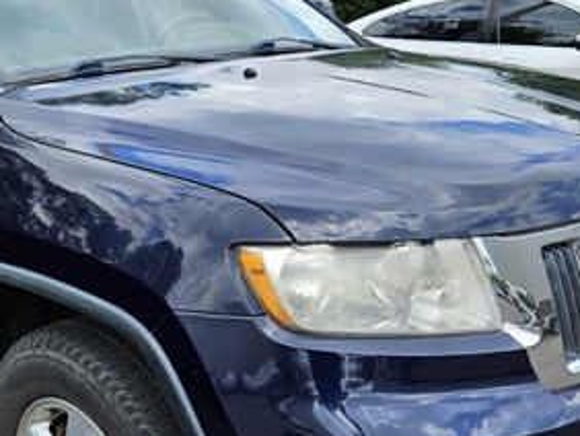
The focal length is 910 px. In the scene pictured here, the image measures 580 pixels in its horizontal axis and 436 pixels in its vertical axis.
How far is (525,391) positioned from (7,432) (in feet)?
3.86

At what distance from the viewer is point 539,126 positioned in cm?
203

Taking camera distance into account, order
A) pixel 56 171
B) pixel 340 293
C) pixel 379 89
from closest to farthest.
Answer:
pixel 340 293 → pixel 56 171 → pixel 379 89

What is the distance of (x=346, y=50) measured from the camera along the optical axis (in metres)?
3.00

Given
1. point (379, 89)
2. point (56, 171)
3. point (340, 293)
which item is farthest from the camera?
point (379, 89)

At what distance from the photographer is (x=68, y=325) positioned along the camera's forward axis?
194 cm

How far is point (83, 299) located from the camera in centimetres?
180

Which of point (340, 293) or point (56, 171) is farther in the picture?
point (56, 171)

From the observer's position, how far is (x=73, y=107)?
6.85 feet

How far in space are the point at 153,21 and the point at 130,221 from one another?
1.24m

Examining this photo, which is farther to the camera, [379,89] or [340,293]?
[379,89]

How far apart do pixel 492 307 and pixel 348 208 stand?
0.31 meters

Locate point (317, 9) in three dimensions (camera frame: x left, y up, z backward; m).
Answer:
(-0.10, 0.79, -3.54)

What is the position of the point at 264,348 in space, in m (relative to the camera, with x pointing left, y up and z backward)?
(0.05, -0.22, -1.56)

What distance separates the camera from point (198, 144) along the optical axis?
1.85 meters

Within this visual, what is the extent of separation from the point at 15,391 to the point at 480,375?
1.03 metres

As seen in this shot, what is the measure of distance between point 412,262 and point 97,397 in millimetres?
677

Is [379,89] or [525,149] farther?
[379,89]

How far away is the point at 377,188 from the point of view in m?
1.68

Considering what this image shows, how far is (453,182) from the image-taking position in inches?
67.3

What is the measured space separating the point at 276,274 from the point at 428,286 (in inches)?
10.6

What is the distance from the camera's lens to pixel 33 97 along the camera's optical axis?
85.7 inches

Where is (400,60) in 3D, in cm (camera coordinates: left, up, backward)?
(-32, 47, -283)
